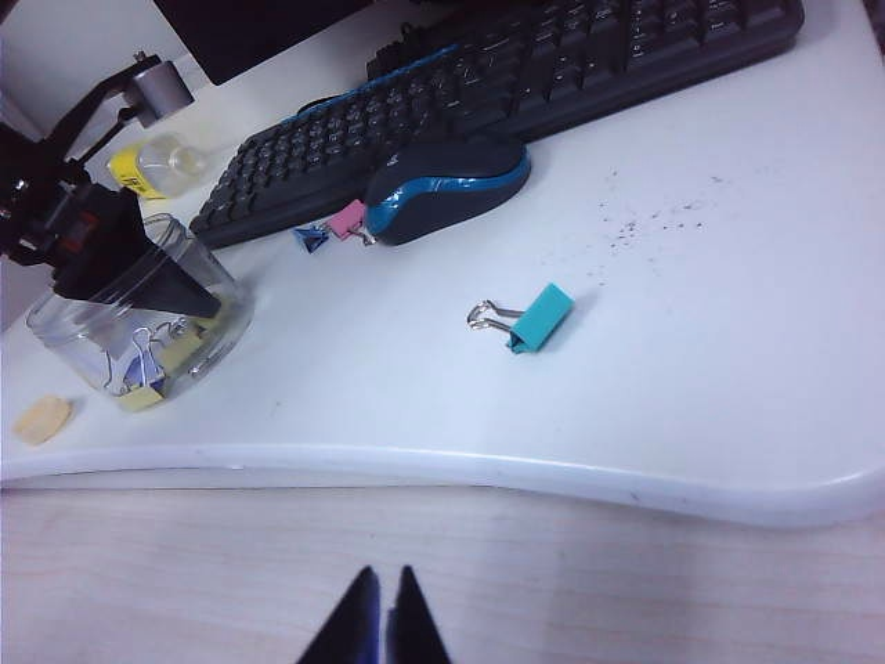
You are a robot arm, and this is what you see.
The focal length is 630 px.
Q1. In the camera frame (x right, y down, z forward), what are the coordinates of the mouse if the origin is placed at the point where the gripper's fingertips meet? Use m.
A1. (0.001, -0.112, 0.230)

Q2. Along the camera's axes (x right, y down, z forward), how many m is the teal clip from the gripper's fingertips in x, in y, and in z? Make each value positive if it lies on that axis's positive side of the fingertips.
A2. (0.040, -0.039, 0.135)

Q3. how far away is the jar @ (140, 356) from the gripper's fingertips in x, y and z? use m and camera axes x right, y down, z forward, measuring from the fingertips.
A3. (-0.158, -0.023, 0.245)

